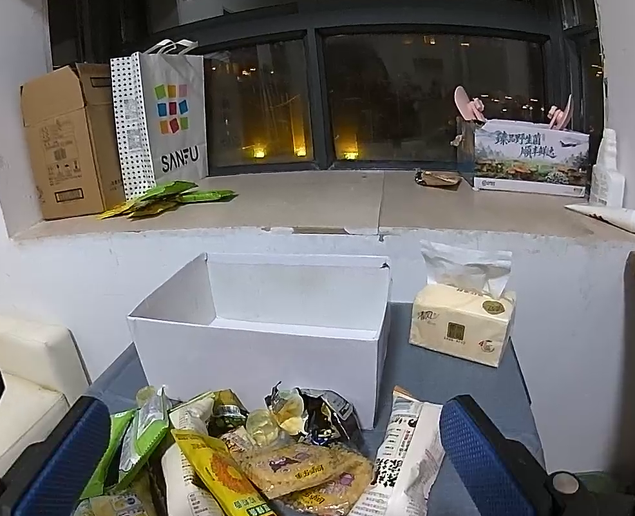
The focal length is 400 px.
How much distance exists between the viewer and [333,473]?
30.0 centimetres

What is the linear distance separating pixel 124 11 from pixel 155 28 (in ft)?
0.478

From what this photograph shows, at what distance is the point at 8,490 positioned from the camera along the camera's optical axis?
54 millimetres

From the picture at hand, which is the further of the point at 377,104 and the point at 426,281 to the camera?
the point at 377,104

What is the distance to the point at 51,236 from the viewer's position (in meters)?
0.772

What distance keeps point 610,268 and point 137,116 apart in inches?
42.17

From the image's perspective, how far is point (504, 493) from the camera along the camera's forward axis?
7.2 centimetres

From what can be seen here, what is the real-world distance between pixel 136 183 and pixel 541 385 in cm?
104.9

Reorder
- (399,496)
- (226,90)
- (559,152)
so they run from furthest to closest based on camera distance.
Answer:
(226,90) > (559,152) > (399,496)

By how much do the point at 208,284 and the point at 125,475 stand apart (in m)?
0.368

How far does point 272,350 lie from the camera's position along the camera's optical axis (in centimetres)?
38.0

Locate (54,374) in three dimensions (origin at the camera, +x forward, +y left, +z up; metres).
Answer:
(0.810, 0.660, -0.290)

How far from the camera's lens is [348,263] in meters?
0.546

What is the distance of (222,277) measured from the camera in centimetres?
60.0

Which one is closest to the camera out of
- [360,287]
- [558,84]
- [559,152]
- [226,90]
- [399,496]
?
[399,496]

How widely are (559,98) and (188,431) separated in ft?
3.862

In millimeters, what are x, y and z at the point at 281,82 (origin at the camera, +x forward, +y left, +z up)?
(1088, 96, 519)

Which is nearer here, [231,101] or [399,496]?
[399,496]

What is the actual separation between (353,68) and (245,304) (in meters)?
0.777

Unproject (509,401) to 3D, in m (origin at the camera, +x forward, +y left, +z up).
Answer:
(0.415, -0.235, -0.165)

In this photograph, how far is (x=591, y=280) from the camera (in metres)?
0.571

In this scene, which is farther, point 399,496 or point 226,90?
point 226,90

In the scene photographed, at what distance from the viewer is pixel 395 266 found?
637 mm
